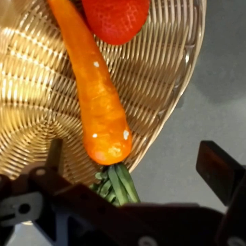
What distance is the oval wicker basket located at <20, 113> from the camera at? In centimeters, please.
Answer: Approximately 20.2 cm.
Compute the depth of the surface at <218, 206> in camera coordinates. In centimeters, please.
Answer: Somewhere near 47.8 cm.
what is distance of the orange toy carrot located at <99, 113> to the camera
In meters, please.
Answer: About 0.187 m.
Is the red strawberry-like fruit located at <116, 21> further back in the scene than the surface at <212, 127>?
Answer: No.
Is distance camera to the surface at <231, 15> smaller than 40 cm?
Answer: Yes.
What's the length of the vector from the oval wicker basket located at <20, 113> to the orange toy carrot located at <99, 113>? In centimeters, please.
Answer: Straight line: 7.0 cm.
